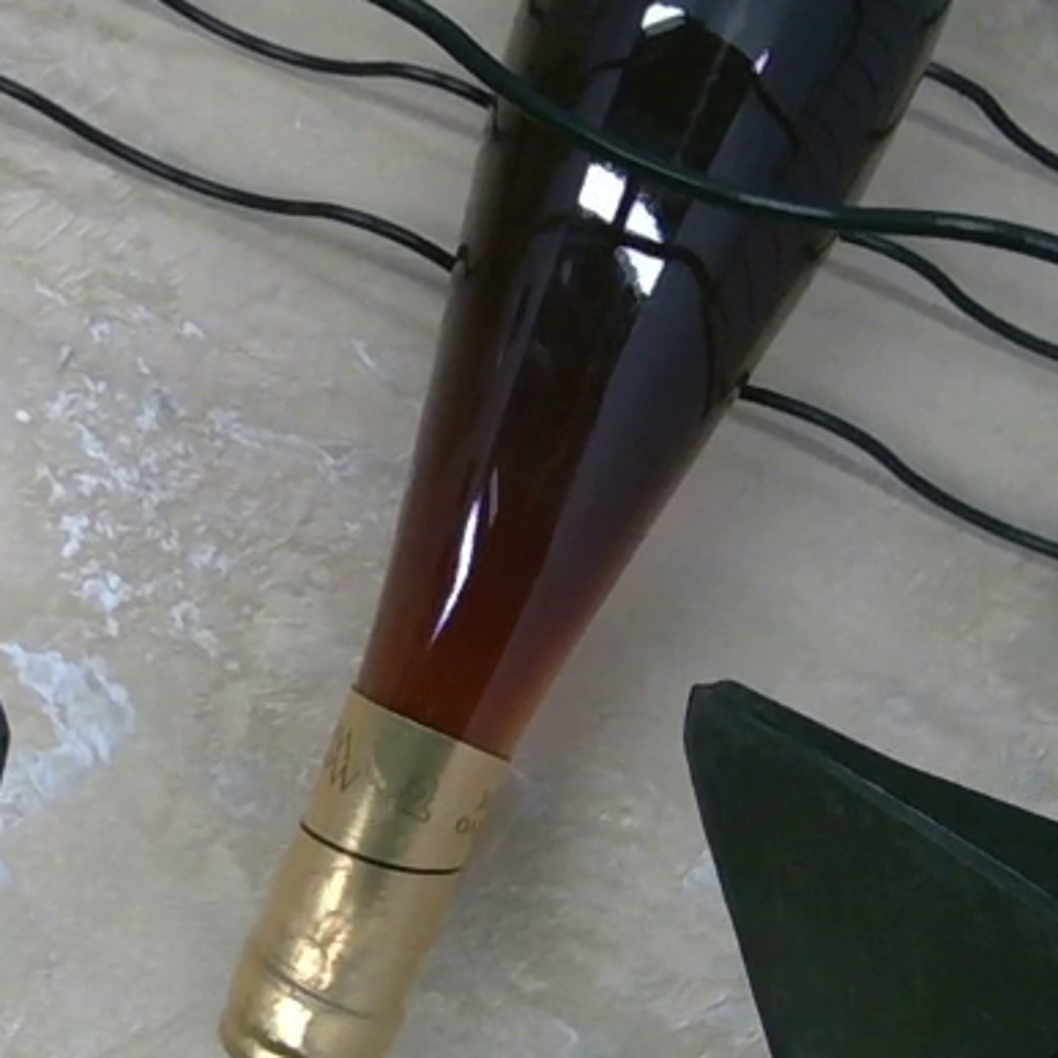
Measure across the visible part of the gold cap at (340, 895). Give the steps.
Real size ≈ 2.8 cm
Edge pixels: (279, 869), (436, 935)
Size in the image = sqrt((436 - 279)^2 + (935 - 869)^2) = 170 px
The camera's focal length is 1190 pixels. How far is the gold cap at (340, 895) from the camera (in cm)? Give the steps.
Distance = focal length * real size / size in the image = 1190 * 2.8 / 170 = 19.6 cm
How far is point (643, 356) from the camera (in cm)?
19.5
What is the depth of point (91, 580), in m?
0.251
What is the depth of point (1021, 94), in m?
0.265
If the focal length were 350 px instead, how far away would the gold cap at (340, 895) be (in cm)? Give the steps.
Distance = focal length * real size / size in the image = 350 * 2.8 / 170 = 5.8 cm
